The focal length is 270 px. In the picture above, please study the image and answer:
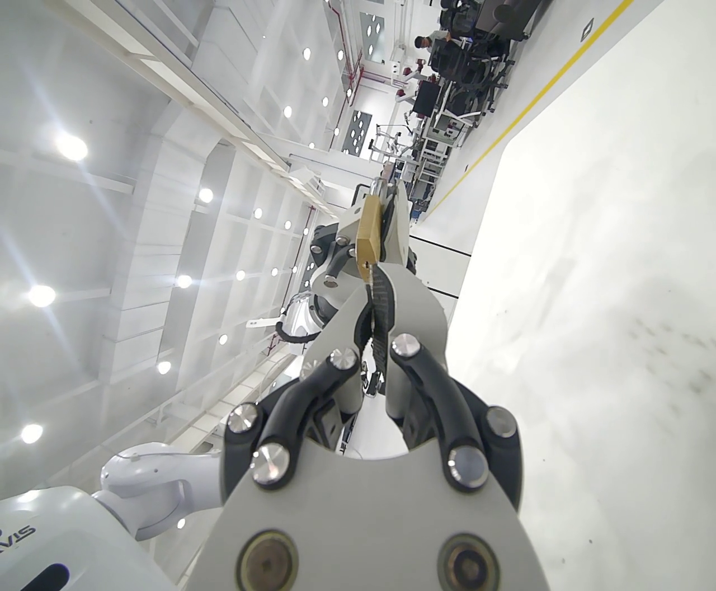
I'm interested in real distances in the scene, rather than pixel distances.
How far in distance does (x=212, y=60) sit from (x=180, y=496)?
4.080 meters

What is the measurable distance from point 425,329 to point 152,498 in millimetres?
610

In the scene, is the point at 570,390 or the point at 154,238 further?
the point at 154,238

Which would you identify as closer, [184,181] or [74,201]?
[74,201]

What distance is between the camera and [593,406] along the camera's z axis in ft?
0.641

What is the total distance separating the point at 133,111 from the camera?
95.97 inches

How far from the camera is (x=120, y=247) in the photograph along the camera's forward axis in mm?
2726

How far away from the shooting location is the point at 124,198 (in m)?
2.615

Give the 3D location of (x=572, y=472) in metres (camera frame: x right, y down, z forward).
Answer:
(0.165, 0.152, 0.194)

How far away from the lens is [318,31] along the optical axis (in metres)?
4.639

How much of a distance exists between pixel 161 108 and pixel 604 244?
3852 mm

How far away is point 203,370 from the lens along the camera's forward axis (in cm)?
458.7

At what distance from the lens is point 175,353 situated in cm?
386.2

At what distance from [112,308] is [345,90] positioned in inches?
251.90

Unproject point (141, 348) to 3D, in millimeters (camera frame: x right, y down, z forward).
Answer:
(-2807, 890, 3241)

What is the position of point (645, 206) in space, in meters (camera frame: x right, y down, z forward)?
(0.225, -0.057, 0.199)

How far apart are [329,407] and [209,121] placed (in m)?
3.998

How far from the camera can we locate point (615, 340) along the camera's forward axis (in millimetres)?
194

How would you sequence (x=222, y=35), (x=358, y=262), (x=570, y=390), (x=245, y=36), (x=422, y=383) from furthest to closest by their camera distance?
1. (x=245, y=36)
2. (x=222, y=35)
3. (x=570, y=390)
4. (x=358, y=262)
5. (x=422, y=383)

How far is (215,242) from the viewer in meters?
4.021

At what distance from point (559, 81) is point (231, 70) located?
3.585 m

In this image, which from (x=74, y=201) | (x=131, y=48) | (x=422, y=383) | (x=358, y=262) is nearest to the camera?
(x=422, y=383)
